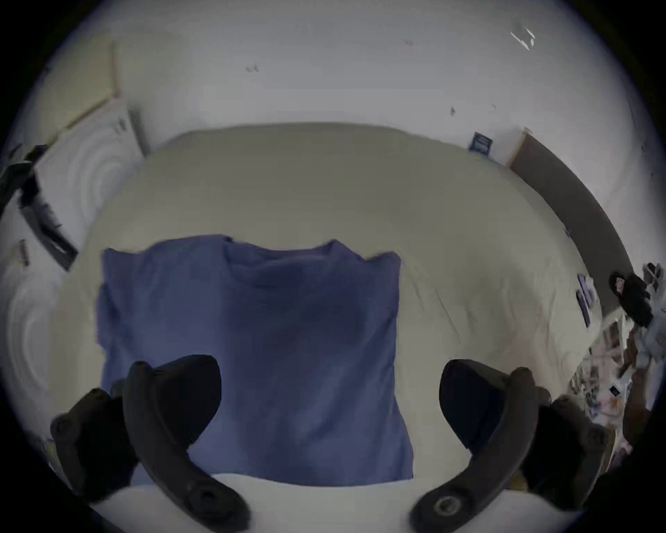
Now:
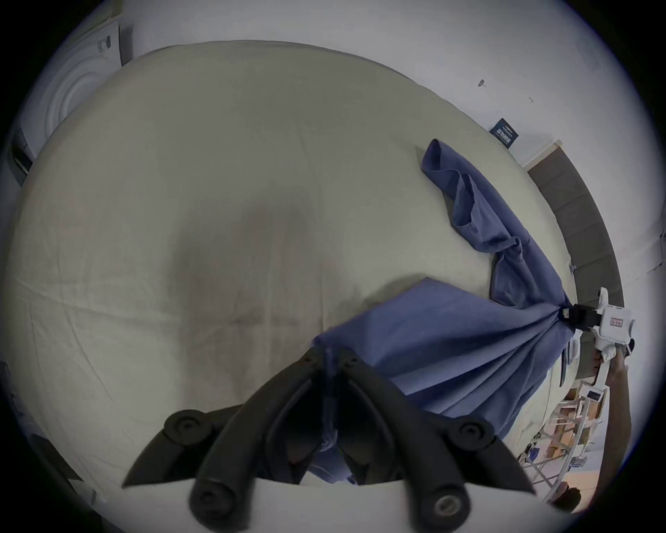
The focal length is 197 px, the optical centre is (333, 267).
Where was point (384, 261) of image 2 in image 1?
[466, 282]
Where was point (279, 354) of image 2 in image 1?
[448, 335]
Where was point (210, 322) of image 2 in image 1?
[419, 333]
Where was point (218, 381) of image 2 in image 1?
[430, 359]
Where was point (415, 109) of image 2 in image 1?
[430, 163]
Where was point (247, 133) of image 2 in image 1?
[372, 227]
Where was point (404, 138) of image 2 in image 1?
[441, 200]
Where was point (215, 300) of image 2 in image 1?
[417, 323]
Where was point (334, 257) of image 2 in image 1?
[449, 287]
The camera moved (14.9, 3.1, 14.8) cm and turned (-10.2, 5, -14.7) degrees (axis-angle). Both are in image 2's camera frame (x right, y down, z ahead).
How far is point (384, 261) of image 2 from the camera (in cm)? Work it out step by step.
Same point in image 1: (466, 282)
Lens distortion: too large to triangulate
Depth by eye ≈ 15.5 cm
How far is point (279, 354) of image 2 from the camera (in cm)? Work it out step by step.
Same point in image 1: (448, 335)
Lens distortion: too large to triangulate
Depth by eye ≈ 11.3 cm
